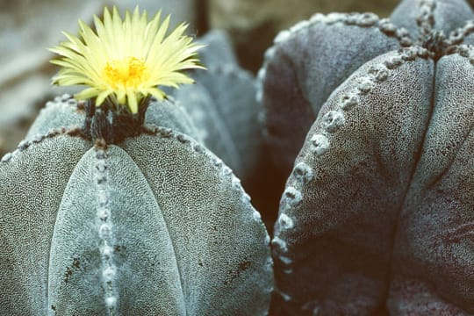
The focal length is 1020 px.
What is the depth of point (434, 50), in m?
0.38
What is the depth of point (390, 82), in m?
0.36
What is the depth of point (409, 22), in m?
0.41
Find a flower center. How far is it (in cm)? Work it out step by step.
Location: (125, 73)
Opposite edges: (104, 75), (147, 69)
Size in pixels = √((147 − 104)² + (75 − 69)²) = 43 px
Physical size ≈ 1.4 cm
Depth = focal length × physical size ÷ size in pixels = 1020 × 1.4 ÷ 43 = 33.2 cm
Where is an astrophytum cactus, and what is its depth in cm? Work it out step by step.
Location: (224, 106)
Opposite edges: (206, 34), (245, 182)
Size in pixels = √((245 − 206)² + (182 − 34)²) = 153 px
Physical size ≈ 7.4 cm
Depth = focal length × physical size ÷ size in pixels = 1020 × 7.4 ÷ 153 = 49.3 cm
